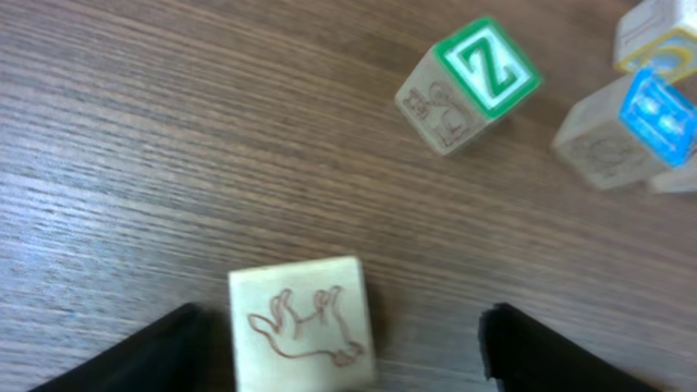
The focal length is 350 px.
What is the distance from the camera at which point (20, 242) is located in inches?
3.81

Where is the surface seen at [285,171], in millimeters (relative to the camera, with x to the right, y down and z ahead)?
(-22, -9, 122)

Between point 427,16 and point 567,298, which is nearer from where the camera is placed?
point 567,298

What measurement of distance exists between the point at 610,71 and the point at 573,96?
0.03 metres

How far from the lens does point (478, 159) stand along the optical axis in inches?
5.65

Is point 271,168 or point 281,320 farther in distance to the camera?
point 271,168

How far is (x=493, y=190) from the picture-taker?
0.464 feet

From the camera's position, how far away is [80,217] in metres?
0.10

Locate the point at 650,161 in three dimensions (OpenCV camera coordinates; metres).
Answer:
(0.110, -0.013, 0.128)

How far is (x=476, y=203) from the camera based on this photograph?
13.8 cm

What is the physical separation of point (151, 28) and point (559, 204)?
6.75 inches

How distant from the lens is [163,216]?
0.11m

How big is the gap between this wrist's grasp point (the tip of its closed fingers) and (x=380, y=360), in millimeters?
28

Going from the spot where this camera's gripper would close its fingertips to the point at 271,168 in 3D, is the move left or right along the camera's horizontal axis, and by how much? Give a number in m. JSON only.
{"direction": "left", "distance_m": 0.026}

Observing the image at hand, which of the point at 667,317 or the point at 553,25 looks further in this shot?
the point at 553,25

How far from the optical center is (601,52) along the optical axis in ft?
0.59

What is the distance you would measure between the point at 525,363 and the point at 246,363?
6.1 centimetres

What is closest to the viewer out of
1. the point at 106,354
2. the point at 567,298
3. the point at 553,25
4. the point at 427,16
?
the point at 106,354

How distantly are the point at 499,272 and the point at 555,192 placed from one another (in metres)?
0.05

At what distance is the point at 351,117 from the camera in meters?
0.13

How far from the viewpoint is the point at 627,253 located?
0.494 feet

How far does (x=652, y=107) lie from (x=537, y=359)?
4.46 inches

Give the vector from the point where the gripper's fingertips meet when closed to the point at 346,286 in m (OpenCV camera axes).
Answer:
(0.000, -0.012, -0.009)

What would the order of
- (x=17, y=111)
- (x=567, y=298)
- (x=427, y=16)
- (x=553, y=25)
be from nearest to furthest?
(x=17, y=111) < (x=567, y=298) < (x=427, y=16) < (x=553, y=25)

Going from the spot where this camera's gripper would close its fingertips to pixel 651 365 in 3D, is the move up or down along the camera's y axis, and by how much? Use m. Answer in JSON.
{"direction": "down", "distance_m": 0.033}

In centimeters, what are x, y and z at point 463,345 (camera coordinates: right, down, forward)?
(3.9, 5.1, 12.1)

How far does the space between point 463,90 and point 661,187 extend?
120 millimetres
